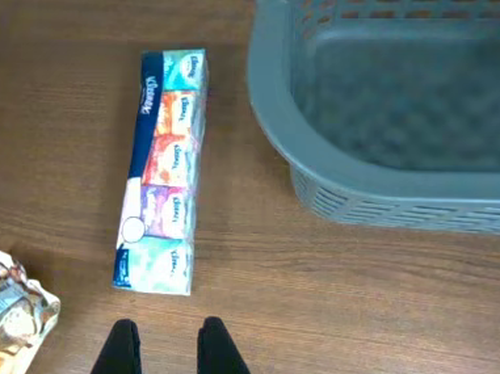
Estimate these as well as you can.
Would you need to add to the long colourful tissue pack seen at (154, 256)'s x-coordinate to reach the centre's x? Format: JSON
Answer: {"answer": "yes"}
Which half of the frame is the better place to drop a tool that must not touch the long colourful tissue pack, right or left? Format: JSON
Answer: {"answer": "right"}
